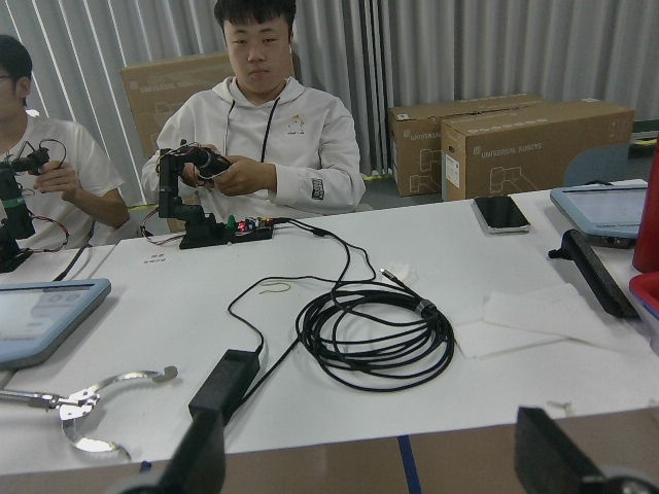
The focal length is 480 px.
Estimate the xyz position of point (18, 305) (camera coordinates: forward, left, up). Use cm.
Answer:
(82.5, 54.2, -10.0)

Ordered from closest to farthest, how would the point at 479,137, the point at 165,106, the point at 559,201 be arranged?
the point at 559,201
the point at 479,137
the point at 165,106

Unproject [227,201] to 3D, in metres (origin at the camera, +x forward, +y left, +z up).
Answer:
(1.266, 0.276, 0.121)

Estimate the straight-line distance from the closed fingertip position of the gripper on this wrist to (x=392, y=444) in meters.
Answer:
0.30

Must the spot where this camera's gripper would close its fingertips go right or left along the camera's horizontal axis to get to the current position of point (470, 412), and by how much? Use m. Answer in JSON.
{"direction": "right", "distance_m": 0.148}

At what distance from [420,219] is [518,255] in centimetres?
23.7

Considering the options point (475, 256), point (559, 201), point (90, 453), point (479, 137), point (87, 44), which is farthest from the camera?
point (87, 44)

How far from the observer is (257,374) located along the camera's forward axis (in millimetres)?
647

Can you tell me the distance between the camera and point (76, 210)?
139.8 cm

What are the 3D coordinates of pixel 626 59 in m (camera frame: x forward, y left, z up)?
(3.138, -1.944, 1.241)

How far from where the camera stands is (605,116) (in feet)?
8.17

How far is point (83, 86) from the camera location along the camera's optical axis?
9.953ft

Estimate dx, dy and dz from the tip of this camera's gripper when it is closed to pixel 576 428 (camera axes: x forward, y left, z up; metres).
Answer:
(0.266, -0.206, -0.104)

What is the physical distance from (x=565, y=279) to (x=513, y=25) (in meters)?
2.84

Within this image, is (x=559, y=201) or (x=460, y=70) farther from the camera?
(x=460, y=70)

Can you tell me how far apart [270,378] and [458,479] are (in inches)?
12.04

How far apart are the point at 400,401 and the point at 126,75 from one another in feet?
8.41

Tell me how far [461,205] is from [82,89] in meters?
2.88

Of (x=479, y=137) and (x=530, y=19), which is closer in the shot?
(x=479, y=137)

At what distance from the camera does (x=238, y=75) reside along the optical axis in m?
1.27

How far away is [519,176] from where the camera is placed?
100.57 inches

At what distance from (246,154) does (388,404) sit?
906 millimetres

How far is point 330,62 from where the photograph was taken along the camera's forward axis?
3.06 metres

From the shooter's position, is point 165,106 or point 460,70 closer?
point 165,106

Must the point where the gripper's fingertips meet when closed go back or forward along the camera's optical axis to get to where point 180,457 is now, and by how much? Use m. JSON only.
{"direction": "back", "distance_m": 0.043}

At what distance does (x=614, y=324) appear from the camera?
65.0 cm

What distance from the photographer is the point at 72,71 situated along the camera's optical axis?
299.2 cm
